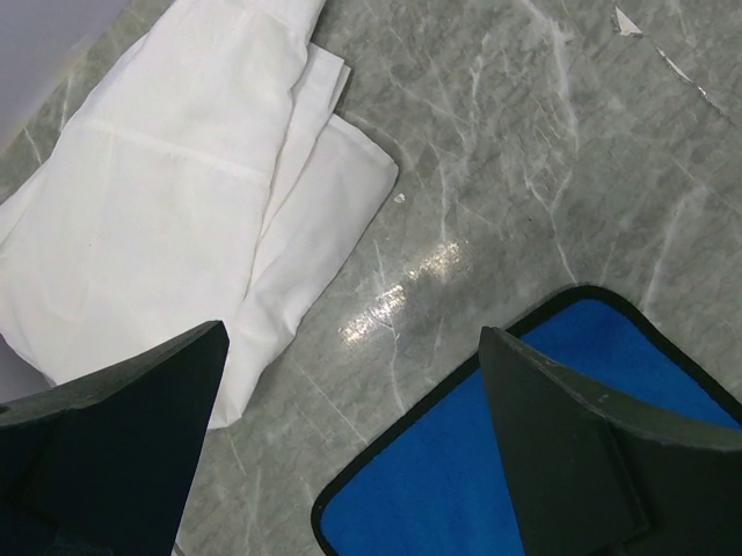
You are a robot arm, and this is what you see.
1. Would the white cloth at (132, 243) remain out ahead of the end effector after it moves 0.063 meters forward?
Yes.
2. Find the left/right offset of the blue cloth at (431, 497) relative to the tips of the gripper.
Something like 0.050 meters right.
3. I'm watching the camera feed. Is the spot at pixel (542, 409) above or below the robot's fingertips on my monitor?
In the photo, the spot at pixel (542, 409) is below the robot's fingertips.
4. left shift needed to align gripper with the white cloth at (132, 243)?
Yes.
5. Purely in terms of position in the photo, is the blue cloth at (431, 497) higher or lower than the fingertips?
The blue cloth at (431, 497) is lower in the photo.
